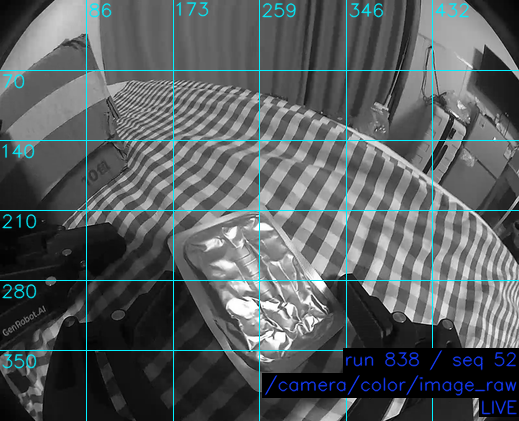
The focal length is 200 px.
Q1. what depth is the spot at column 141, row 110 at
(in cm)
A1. I'd say 23.2 cm.

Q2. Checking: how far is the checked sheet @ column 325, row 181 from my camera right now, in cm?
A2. It's about 14.6 cm away.

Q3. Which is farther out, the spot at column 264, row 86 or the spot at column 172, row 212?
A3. The spot at column 264, row 86 lies farther out.

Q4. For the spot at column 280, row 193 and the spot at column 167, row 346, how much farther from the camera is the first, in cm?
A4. 6.0 cm.

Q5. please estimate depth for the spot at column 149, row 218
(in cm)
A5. 12.6 cm from the camera.

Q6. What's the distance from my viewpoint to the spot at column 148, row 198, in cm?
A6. Around 13.6 cm.

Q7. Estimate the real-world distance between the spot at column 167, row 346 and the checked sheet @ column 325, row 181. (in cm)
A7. That's roughly 15.0 cm.

